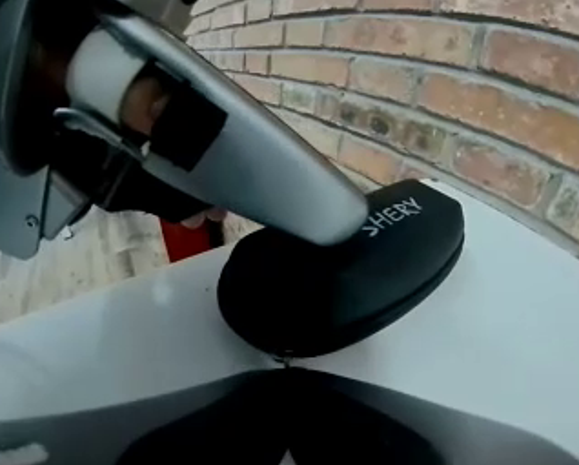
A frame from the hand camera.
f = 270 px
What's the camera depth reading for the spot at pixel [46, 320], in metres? 0.127 m.
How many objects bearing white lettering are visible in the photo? One.
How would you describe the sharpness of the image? Somewhat soft and slightly blurry.
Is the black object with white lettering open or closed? It is closed.
